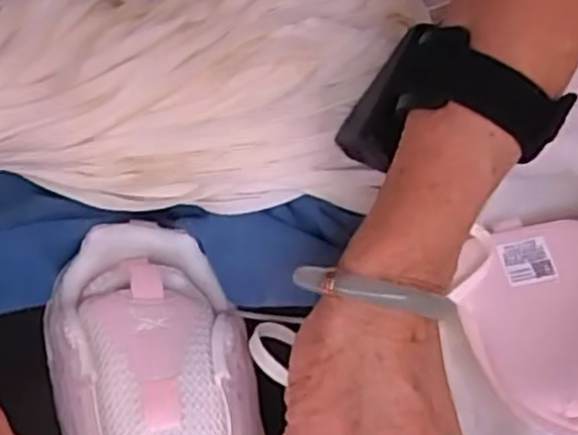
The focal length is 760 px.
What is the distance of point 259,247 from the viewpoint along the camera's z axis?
38.3cm

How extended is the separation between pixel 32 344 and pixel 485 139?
23.4cm

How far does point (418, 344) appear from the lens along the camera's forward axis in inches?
11.57

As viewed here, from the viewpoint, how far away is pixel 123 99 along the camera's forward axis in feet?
1.162

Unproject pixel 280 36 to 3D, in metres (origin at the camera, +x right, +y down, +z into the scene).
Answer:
(-0.004, -0.089, 0.370)

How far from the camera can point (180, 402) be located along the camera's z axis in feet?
1.120

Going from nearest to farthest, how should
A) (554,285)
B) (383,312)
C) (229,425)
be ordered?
1. (383,312)
2. (229,425)
3. (554,285)

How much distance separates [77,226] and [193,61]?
0.108m

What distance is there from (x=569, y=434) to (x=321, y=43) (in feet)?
0.689

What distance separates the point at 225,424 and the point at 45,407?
91mm

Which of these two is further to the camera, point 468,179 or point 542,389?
point 542,389

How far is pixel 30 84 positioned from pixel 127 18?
0.060 metres

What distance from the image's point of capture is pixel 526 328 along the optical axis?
39.0 centimetres

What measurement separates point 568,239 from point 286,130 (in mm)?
166

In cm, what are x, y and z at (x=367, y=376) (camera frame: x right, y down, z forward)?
(2.8, 5.8, 28.5)

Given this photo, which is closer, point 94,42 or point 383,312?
point 383,312

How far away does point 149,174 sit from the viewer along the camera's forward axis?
37.5 cm

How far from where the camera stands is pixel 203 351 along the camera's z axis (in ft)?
1.184

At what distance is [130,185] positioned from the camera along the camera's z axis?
37.9 cm

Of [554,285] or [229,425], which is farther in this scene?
[554,285]

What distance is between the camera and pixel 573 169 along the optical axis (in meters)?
0.431

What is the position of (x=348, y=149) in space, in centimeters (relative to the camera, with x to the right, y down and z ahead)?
(2.9, -3.4, 37.4)

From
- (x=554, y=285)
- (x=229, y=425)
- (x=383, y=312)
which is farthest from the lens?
(x=554, y=285)
